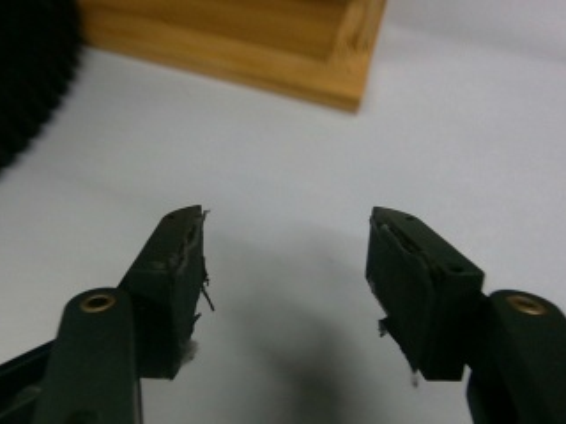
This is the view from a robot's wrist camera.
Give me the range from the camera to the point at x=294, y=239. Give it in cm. 14.1 centimetres.
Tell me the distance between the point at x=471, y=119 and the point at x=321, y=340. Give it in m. 0.131 metres.
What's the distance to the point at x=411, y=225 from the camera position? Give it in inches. 3.5 inches.
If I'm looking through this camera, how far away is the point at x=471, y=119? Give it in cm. 18.8 centimetres.
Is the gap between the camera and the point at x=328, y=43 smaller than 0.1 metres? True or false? False.
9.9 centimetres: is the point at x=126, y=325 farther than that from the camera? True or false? False.
